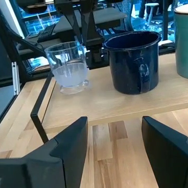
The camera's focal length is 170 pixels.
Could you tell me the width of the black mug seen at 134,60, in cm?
The black mug seen at 134,60: about 8.4 cm.

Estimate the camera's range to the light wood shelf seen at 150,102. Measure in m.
The camera is 0.286 m from the light wood shelf seen at 150,102.

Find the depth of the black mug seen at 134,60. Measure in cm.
It's roughly 26.6 cm from the lens.

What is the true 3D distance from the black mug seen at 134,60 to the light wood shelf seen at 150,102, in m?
Best guess: 0.076 m.

